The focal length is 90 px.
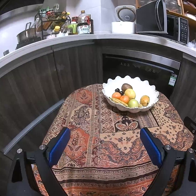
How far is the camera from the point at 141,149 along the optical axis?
24.6 cm

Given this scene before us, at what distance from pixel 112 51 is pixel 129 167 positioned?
71.1cm

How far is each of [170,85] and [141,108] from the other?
0.389m

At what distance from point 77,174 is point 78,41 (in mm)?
688

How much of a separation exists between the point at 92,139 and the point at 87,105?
0.190m

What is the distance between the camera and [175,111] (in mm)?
364

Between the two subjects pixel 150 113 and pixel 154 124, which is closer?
pixel 154 124

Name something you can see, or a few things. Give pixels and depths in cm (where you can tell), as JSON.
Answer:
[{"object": "mango", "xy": [145, 100], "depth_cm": 38.9}, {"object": "green apple", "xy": [133, 103], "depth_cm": 37.5}, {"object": "small banana", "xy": [119, 102]}, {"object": "brown kiwi", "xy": [127, 87], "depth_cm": 47.3}, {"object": "patterned tablecloth", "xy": [91, 120], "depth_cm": 37.0}, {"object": "white scalloped bowl", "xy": [148, 89], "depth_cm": 45.7}]

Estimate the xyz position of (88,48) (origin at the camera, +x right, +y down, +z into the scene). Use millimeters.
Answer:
(-78, -371, 627)

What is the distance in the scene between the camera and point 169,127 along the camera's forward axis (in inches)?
11.42

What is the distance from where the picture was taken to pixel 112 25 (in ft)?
2.329

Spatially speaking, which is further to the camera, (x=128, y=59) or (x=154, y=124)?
(x=128, y=59)

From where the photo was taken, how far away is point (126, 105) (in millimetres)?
369

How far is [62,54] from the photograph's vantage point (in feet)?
1.573

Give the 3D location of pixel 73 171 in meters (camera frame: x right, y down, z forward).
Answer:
(-0.077, 0.212, 0.199)

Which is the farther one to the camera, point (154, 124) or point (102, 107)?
point (102, 107)

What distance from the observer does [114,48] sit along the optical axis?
0.618m

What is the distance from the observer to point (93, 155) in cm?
24.6
